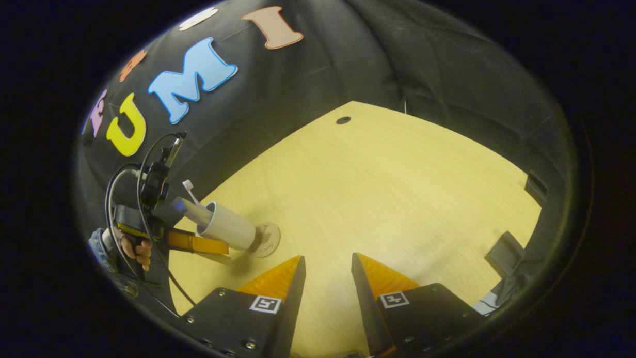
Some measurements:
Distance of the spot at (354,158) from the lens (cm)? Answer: 35.3 cm
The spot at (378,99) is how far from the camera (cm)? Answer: 63.0 cm
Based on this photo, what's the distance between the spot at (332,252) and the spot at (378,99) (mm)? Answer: 709 mm
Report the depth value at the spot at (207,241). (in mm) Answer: 201 mm
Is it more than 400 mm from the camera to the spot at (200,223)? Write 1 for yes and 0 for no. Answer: 0
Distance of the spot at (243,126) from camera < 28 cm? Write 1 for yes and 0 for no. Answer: 0
